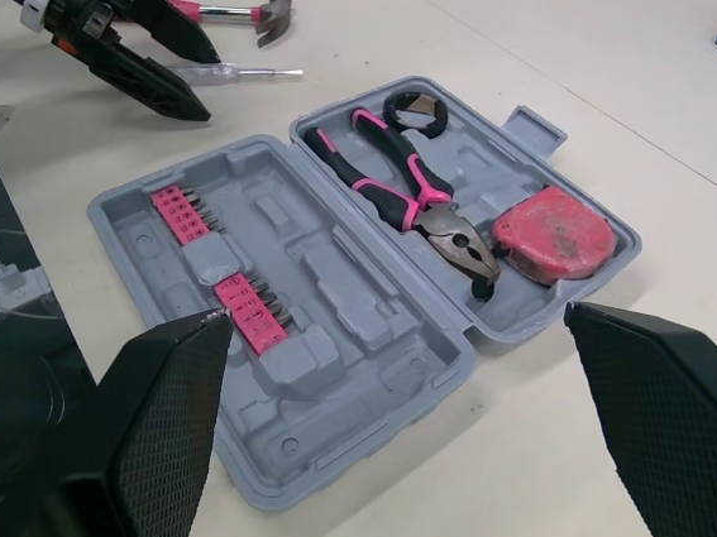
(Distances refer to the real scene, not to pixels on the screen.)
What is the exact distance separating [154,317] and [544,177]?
242 millimetres

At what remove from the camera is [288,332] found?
247mm

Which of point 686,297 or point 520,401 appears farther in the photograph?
point 686,297

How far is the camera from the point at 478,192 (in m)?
0.310

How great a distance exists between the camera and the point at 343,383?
0.762 feet

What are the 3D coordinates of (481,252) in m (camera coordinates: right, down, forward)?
(0.067, -0.009, 0.274)

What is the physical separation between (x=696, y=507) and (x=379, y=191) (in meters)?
0.246

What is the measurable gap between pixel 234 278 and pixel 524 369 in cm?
15.4

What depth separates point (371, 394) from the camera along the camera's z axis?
0.753ft

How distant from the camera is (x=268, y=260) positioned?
0.271 m

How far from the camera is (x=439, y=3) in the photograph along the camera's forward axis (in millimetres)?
504

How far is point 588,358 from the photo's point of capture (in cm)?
9.6

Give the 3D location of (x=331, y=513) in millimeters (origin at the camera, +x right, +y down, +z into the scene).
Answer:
(-11, 102, 206)

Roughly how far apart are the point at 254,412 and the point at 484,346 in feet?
0.383

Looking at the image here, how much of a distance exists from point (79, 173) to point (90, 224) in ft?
0.160

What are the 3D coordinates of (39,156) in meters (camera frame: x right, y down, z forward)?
(-0.214, -0.076, 0.330)

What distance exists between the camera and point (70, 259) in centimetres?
27.9

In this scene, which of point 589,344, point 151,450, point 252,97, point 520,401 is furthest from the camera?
point 252,97

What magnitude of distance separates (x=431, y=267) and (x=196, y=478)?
204 millimetres

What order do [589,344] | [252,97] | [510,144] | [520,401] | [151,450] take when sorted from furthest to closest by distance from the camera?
[252,97]
[510,144]
[520,401]
[589,344]
[151,450]

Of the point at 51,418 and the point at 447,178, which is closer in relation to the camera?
the point at 447,178

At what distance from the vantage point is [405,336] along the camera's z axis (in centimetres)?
24.7

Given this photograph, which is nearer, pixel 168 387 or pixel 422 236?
pixel 168 387
